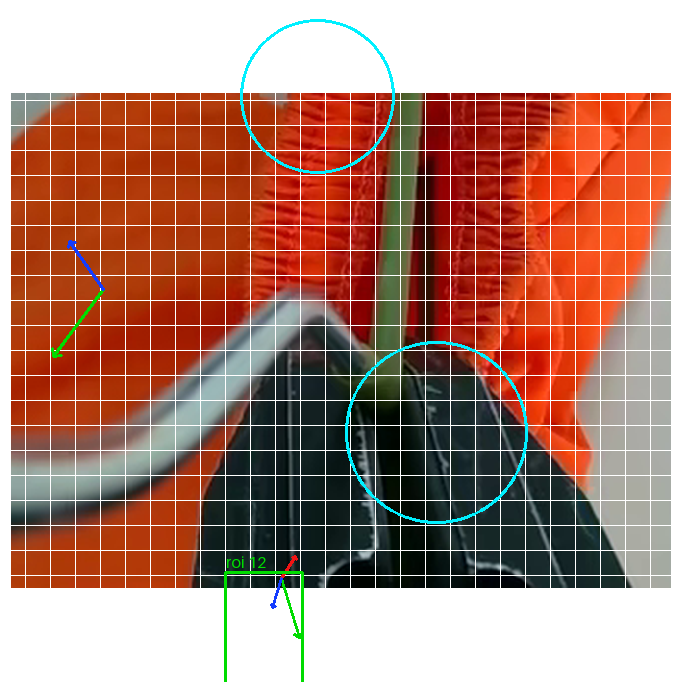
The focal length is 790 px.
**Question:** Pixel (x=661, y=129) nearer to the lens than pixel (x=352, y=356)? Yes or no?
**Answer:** no

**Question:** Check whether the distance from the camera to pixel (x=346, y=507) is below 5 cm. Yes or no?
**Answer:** no

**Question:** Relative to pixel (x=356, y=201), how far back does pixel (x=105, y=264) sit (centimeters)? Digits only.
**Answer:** 11.5

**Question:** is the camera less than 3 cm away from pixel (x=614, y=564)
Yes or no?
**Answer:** no

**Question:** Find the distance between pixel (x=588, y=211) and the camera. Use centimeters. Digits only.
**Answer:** 24.7

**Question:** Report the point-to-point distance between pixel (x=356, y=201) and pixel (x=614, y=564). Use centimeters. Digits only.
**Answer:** 7.6

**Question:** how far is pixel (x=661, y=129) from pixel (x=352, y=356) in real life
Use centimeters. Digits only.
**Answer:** 21.2

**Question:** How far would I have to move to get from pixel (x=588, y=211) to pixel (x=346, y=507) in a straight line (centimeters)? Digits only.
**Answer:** 20.5

